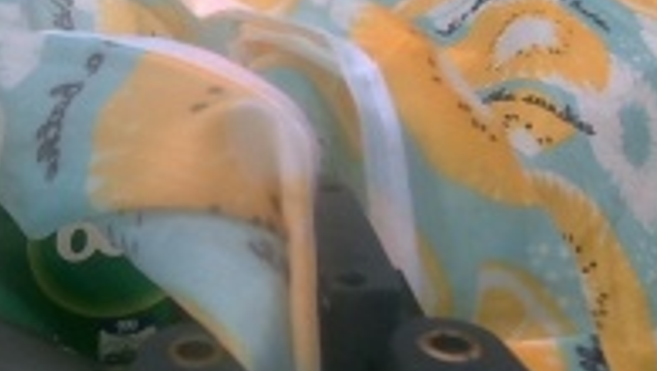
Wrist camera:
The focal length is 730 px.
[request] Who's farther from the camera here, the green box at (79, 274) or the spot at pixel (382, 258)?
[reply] green box at (79, 274)
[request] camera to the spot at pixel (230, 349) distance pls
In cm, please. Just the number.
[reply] 7.6
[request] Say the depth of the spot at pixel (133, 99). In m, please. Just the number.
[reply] 0.099
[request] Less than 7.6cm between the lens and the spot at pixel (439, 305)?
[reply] No
